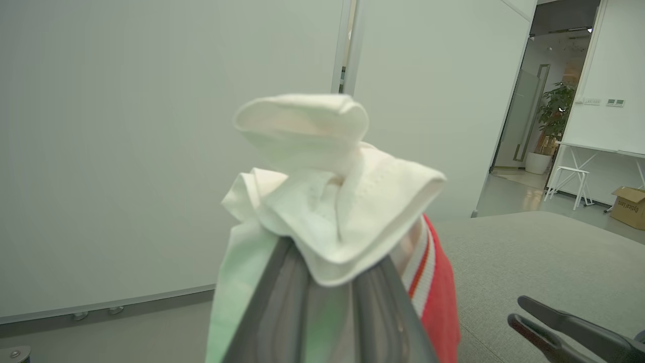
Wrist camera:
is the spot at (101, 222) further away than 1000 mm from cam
No
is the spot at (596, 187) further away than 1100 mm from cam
Yes
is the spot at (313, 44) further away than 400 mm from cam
Yes
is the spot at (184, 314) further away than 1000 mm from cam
No
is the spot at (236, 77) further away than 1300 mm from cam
No
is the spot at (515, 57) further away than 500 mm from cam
Yes
